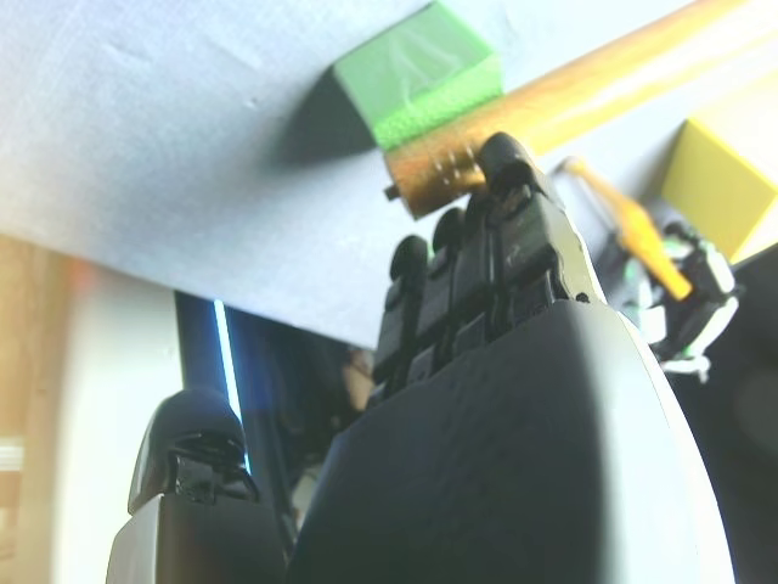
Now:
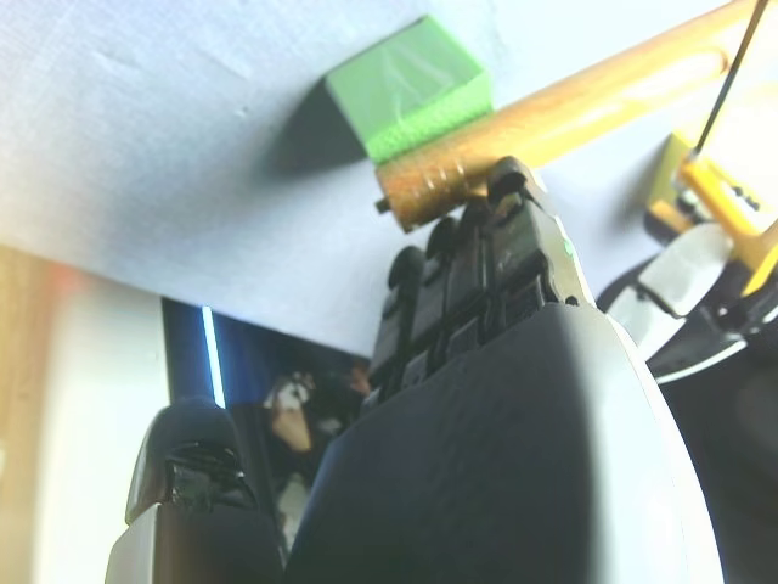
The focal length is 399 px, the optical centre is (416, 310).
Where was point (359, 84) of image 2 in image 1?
[367, 71]
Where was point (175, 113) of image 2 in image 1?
[185, 105]
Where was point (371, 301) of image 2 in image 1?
[381, 293]
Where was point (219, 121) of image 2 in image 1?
[228, 112]
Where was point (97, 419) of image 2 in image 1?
[114, 413]
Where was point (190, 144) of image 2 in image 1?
[200, 136]
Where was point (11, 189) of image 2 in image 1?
[26, 183]
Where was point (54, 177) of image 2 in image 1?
[67, 170]
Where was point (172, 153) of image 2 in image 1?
[182, 146]
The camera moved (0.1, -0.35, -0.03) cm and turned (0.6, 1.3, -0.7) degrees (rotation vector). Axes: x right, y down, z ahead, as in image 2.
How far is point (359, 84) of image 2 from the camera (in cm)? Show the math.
In image 1: (367, 71)
Lens distortion: small
With the camera's turn undone = (367, 71) rotated by (-0.6, -1.3, 0.7) degrees = (361, 75)
Disparity in y = 75 - 84 = -9 px, too small to triangulate
Estimated depth ≈ 17.8 cm
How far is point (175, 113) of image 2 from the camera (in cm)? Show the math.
In image 1: (185, 105)
Lens distortion: small
With the camera's turn undone = (185, 105) rotated by (-0.6, -1.3, 0.7) degrees = (177, 105)
Disparity in y = 105 - 113 = -8 px, too small to triangulate
Estimated depth ≈ 18.0 cm
